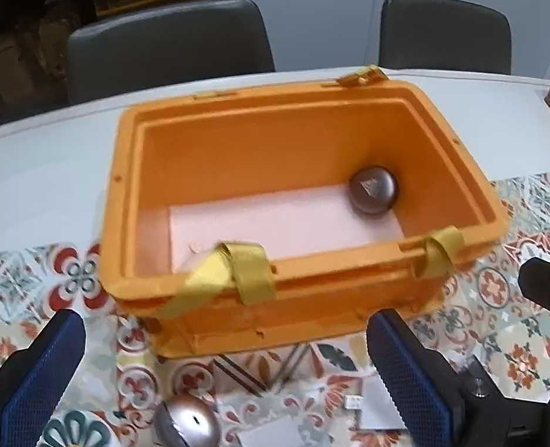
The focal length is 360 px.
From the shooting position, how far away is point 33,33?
82.6cm

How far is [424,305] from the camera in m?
0.325

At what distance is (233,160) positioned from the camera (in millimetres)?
365

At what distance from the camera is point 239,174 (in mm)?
384

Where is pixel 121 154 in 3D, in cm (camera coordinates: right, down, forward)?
(-12.1, -5.5, 26.6)

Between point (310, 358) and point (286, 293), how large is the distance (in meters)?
0.124

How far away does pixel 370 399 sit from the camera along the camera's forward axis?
284 millimetres

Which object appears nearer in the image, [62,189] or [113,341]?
[113,341]

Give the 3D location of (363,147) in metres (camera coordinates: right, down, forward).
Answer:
(0.099, -0.083, 0.385)

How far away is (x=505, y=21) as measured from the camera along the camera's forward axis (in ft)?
2.016

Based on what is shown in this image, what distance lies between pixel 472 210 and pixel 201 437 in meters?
0.284

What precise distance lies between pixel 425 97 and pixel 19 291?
0.495 metres

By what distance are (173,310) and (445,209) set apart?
0.811ft

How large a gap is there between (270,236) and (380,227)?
0.126m

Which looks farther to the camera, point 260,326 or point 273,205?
point 273,205

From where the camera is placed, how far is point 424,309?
335 mm

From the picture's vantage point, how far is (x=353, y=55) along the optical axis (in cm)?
103.7

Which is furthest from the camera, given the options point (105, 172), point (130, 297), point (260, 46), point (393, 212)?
point (260, 46)

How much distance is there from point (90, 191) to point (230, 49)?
0.363 meters

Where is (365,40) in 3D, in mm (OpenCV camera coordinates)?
(298, -563, 1002)

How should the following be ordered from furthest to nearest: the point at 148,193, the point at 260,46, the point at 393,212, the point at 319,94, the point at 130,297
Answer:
the point at 260,46 > the point at 393,212 > the point at 319,94 > the point at 148,193 > the point at 130,297

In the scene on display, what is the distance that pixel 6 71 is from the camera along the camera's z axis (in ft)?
2.798

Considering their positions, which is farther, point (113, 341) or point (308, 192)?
point (308, 192)
